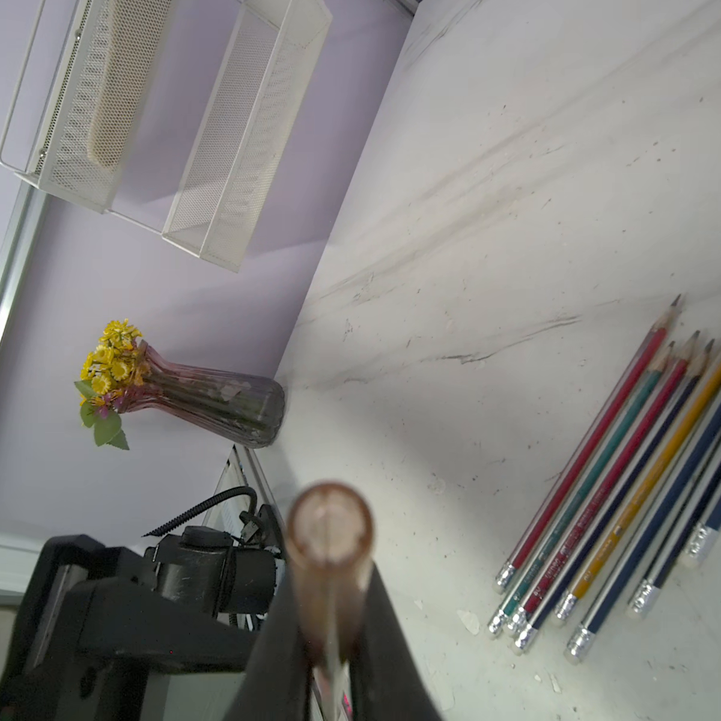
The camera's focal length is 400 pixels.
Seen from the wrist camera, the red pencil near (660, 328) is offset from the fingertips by 17.8 centimeters to the right.
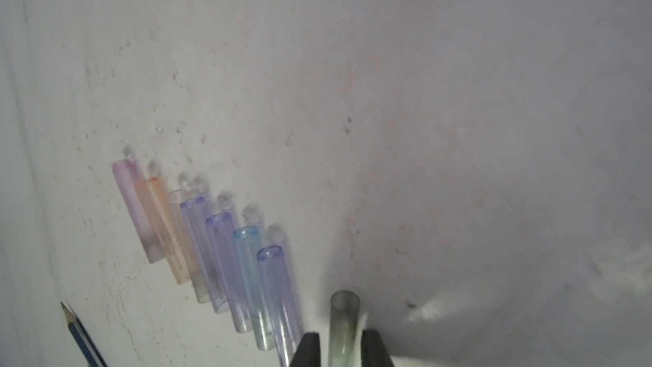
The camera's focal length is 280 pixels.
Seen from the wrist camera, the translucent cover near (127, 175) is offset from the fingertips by 10.0 centimeters to the left.
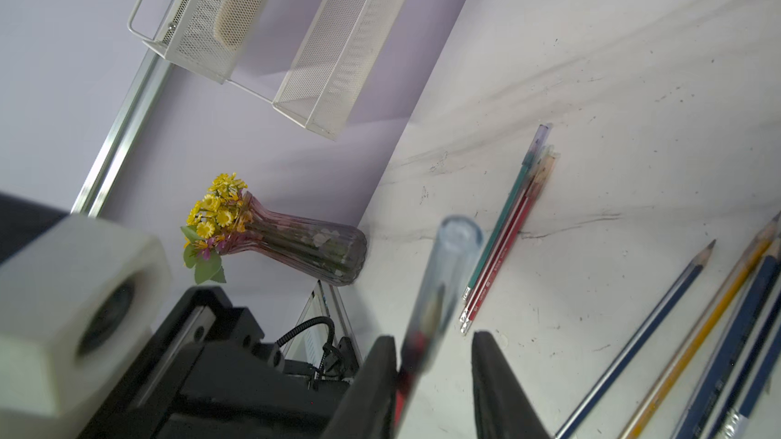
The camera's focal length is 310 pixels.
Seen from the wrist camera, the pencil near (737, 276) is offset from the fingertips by 18.2 centimeters to the right.
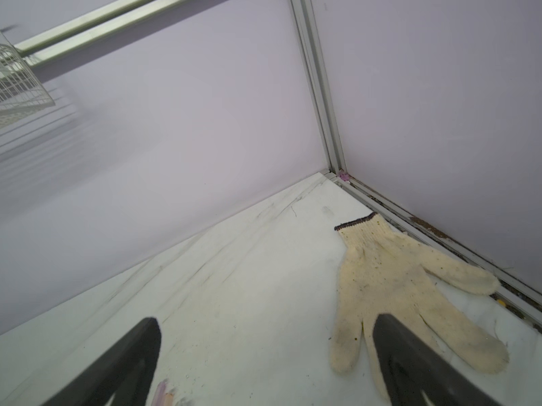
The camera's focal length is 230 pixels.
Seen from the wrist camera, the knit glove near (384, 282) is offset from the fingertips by 14.3 centimeters to the right.
